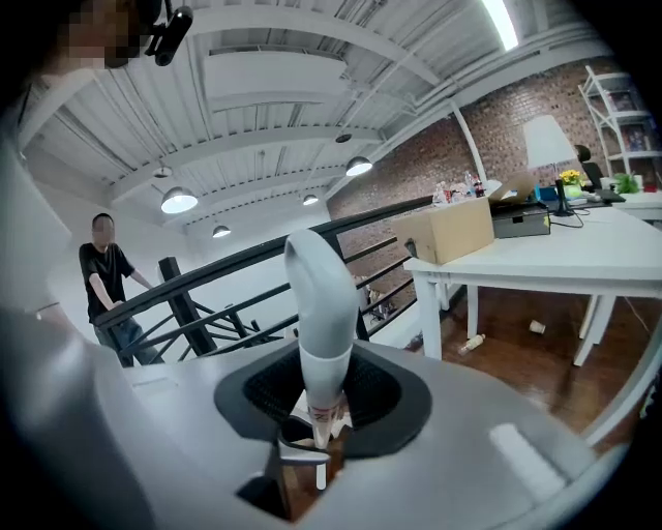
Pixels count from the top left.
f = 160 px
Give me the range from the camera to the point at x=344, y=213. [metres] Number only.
5.916
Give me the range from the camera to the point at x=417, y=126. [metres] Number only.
2.327
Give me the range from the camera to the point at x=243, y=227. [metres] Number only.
5.303
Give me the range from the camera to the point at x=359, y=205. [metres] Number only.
5.008
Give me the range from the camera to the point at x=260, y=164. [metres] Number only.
3.172
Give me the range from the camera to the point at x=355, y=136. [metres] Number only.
2.826
